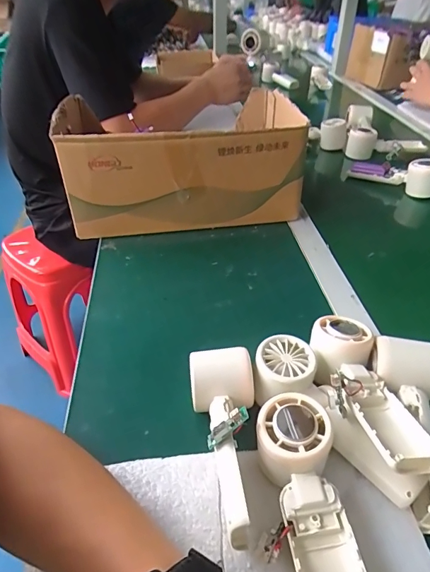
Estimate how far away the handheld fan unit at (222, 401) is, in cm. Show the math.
Opposite edges: (218, 349), (238, 550)
Actual size ≈ 16.6 cm
Apparent size = √((238 - 218)² + (550 - 349)²) = 202 px
Focal length ≈ 410 px
Distance from the camera = focal length · actual size / apparent size = 410 · 16.6 / 202 = 33.7 cm
